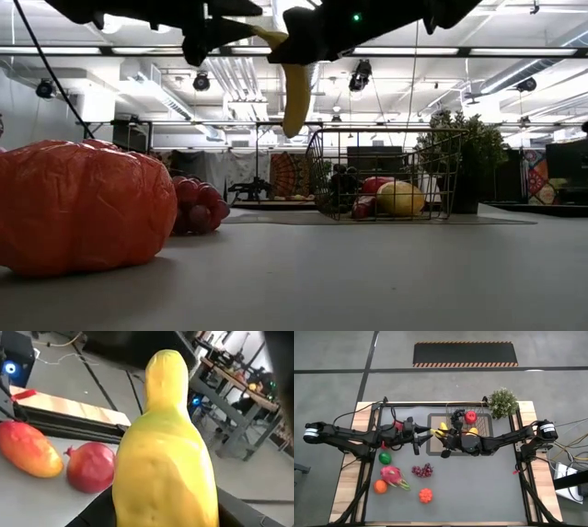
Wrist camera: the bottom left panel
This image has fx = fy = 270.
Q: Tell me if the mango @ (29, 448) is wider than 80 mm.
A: no
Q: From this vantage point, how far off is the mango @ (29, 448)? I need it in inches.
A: Somewhere near 15.2 in.
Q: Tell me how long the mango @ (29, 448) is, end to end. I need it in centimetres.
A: Estimated 10.9 cm.
